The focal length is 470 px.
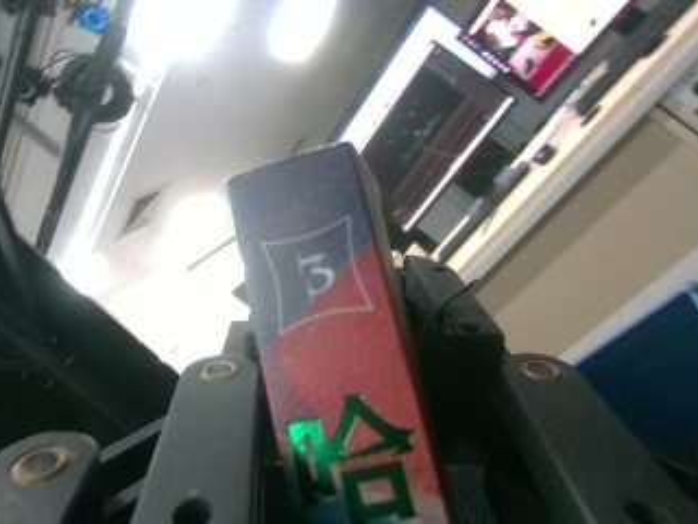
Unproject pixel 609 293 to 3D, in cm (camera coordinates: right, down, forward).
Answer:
(73.0, 8.9, 139.4)

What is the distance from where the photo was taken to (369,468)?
0.205 feet

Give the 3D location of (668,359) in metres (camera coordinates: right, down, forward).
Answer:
(0.130, 0.040, 0.205)

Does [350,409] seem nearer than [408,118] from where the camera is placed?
Yes

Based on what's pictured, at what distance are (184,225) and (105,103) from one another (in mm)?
2586

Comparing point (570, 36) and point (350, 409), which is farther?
point (570, 36)

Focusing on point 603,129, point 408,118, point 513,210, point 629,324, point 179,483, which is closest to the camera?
point 179,483

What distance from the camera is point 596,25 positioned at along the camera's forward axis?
1.485 metres

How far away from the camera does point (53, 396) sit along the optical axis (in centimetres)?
145.2

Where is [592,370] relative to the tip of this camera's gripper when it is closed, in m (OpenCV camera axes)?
(0.108, 0.039, 0.105)

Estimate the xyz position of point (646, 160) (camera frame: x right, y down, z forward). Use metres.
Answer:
(0.745, -0.255, 1.253)

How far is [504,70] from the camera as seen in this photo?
162.2 cm

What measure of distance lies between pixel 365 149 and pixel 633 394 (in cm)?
166.9

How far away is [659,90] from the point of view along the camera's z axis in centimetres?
117.8

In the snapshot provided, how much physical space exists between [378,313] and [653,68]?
4.658 feet

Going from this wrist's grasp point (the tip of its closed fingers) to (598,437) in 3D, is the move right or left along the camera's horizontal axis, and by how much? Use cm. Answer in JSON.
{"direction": "right", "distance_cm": 3.2}

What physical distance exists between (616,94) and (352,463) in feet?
4.845

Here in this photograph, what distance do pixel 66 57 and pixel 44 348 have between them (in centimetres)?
91.5

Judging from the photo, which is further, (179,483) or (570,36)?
(570,36)

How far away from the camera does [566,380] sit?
0.074 meters

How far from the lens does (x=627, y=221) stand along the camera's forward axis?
4.322 feet

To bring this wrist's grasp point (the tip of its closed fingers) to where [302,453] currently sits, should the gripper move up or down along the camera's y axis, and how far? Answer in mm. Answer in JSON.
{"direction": "down", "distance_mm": 17}

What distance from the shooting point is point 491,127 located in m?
1.702

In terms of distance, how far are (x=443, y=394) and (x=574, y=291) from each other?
1475 mm

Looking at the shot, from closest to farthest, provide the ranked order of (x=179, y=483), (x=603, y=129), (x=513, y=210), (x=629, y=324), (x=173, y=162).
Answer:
1. (x=179, y=483)
2. (x=629, y=324)
3. (x=603, y=129)
4. (x=513, y=210)
5. (x=173, y=162)

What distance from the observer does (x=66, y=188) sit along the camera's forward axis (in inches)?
62.75

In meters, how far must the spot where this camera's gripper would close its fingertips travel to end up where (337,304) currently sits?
0.046
